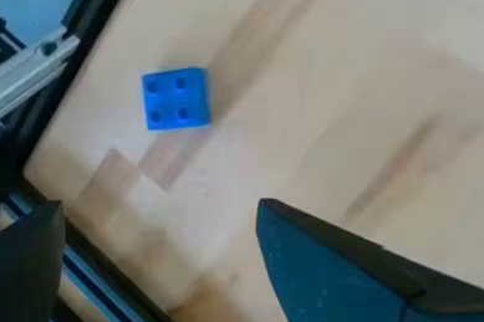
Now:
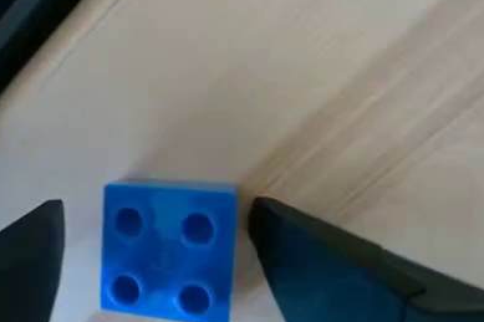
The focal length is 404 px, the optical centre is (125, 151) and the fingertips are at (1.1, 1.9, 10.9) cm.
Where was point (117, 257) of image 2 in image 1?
[150, 103]
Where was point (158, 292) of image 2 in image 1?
[170, 115]
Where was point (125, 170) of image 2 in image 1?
[153, 67]
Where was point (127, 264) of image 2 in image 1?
[154, 105]
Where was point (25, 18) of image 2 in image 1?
[99, 7]
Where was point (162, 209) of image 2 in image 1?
[167, 79]
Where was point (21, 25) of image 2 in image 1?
[98, 8]
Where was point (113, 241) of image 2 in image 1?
[147, 97]
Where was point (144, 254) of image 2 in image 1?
[161, 99]
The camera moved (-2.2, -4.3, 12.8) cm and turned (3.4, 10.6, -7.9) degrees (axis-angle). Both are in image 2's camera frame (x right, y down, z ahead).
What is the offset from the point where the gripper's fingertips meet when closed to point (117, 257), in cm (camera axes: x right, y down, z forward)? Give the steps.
In image 1: (150, 103)
Lens distortion: small
With the camera's turn undone = (150, 103) rotated by (-3.4, -10.6, 7.9) degrees = (80, 126)
Disparity in y = 126 - 257 = -131 px
Pixels from centre = 126 - 151 = -25 px
Depth = (focal length · move down - pixels from centre · move ahead) / disparity = (404 · (-4.3) - (-25) · 12.8) / (-131) = (-1737.2 - (-320)) / (-131) = -1417.2 / (-131) = 10.8 cm
Right of the camera = (x - centre x) · depth / focal length = (117 - 125) · 10.8 / 404 = -0.2 cm
Down from the camera = (y - centre y) · depth / focal length = (257 - 151) · 10.8 / 404 = 2.8 cm
From the fingertips = (right, down, depth) - fingertips = (-0.2, 2.8, 10.8) - (1.1, 1.9, 10.9) = (-1.3, 0.9, -0.1) cm
Is that point where the fingertips would close? yes
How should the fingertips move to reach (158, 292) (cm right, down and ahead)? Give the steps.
In image 1: (170, 115)
Lens distortion: small
With the camera's turn undone = (170, 115) rotated by (-3.4, -10.6, 7.9) degrees = (98, 140)
Disparity in y = 140 - 292 = -152 px
Pixels from centre = 140 - 151 = -11 px
Depth = (focal length · move down - pixels from centre · move ahead) / disparity = (404 · (-4.3) - (-11) · 12.8) / (-152) = (-1737.2 - (-140.8)) / (-152) = -1596.4 / (-152) = 10.5 cm
Right of the camera = (x - centre x) · depth / focal length = (158 - 125) · 10.5 / 404 = 0.9 cm
Down from the camera = (y - centre y) · depth / focal length = (292 - 151) · 10.5 / 404 = 3.7 cm
From the fingertips = (right, down, depth) - fingertips = (0.9, 3.7, 10.5) - (1.1, 1.9, 10.9) = (-0.2, 1.8, -0.4) cm
Is that point where the fingertips would close? maybe
